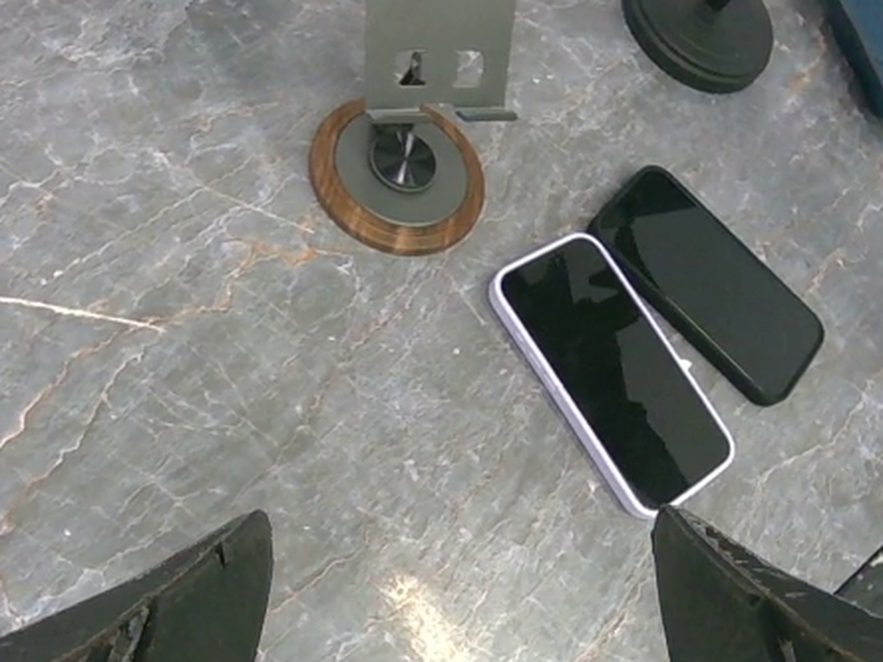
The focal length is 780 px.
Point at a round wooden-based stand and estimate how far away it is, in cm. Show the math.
Pixel: (416, 205)
Opposite edges: (308, 168), (484, 189)
Size in pixels = sqrt((484 - 308)^2 + (189 - 168)^2) = 177 px
Real size: about 9.3 cm
Distance = focal length * real size / size in pixels = 780 * 9.3 / 177 = 41.0 cm
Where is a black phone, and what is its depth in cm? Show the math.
Pixel: (669, 245)
Opposite edges: (615, 195), (801, 375)
Size in pixels = sqrt((801 - 615)^2 + (375 - 195)^2) = 259 px
Real size: about 15.0 cm
Distance = focal length * real size / size in pixels = 780 * 15.0 / 259 = 45.2 cm
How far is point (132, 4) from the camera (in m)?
0.39
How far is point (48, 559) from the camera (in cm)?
30.5
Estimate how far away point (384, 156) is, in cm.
39.9
